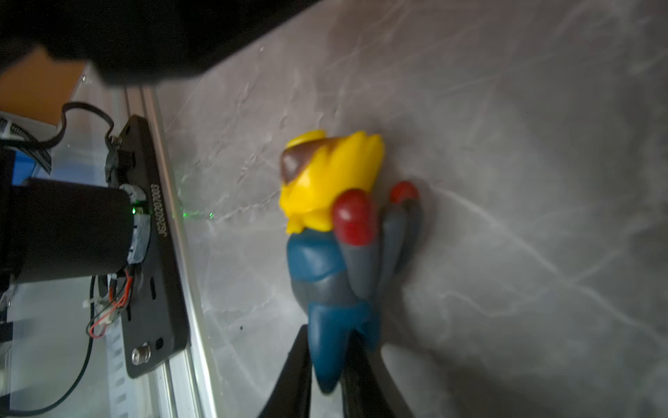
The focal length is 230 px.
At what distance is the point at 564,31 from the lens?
0.07 meters

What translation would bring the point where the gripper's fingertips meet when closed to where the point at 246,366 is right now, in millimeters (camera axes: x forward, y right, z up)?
(31, -41, -32)

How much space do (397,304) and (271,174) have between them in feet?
0.29

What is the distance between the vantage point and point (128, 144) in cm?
21.5

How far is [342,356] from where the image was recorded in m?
0.07

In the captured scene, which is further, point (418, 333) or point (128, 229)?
point (128, 229)

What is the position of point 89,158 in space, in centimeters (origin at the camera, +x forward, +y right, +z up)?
(28.9, -29.2, 5.0)

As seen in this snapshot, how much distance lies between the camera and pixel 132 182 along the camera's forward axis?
0.20 m

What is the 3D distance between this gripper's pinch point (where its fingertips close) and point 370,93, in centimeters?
9.9

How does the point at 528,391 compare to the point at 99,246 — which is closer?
the point at 528,391

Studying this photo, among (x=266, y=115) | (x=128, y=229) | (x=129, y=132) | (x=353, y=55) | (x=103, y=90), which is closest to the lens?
(x=353, y=55)

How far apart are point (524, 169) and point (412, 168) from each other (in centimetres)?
3.4

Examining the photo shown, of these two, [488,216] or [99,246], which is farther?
[99,246]

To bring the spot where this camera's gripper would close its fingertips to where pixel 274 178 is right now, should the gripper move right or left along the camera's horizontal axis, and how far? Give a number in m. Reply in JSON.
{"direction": "left", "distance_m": 0.027}

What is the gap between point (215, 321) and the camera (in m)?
0.14

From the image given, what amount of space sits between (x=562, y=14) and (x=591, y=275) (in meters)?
0.07

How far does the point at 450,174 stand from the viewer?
0.09 metres

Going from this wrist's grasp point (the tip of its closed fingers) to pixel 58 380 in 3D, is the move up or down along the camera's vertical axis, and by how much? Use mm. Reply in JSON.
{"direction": "down", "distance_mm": 137}

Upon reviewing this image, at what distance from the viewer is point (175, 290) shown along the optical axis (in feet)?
0.53

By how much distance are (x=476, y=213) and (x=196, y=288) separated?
165mm

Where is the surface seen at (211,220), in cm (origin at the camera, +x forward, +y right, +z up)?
(15.5, -7.5, -1.2)

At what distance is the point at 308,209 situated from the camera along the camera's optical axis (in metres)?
0.07

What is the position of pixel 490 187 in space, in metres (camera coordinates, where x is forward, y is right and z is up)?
(0.079, 0.056, 0.004)

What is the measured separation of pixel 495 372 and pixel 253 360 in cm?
10.8

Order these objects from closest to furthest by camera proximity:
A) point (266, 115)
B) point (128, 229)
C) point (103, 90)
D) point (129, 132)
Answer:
1. point (266, 115)
2. point (128, 229)
3. point (129, 132)
4. point (103, 90)

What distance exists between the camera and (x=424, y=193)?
3.52 inches

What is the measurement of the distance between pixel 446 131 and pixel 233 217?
0.12 metres
